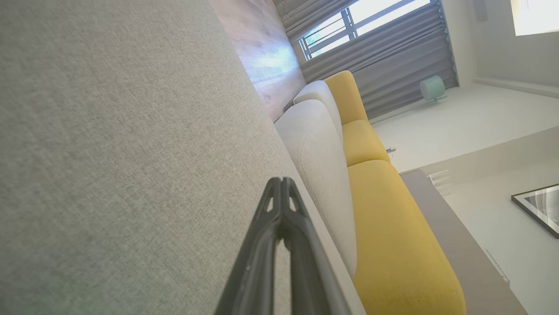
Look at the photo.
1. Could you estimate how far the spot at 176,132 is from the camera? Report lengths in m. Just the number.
0.17
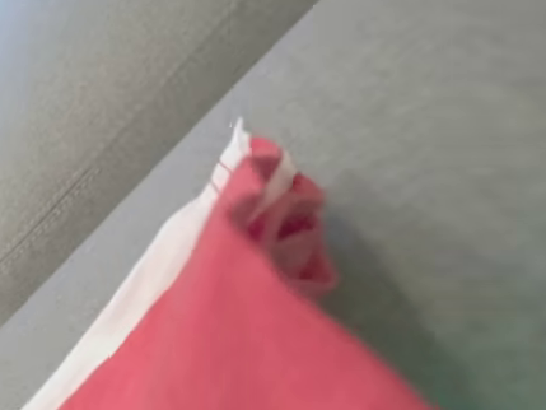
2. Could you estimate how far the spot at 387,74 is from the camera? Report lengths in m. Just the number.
0.18
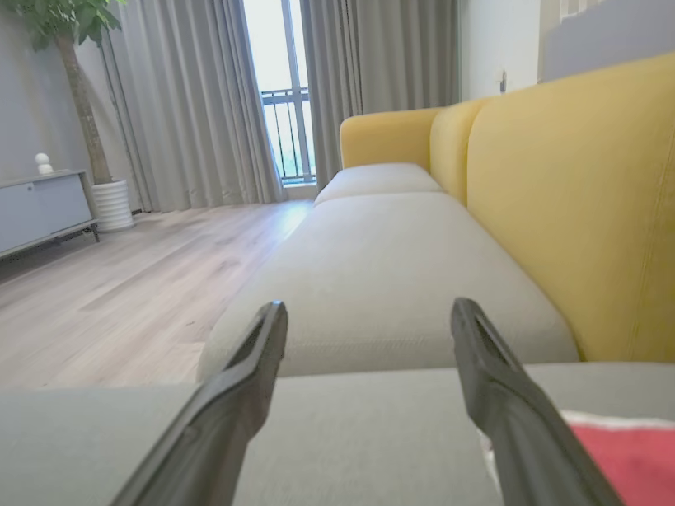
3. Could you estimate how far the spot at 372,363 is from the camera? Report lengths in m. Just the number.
0.54
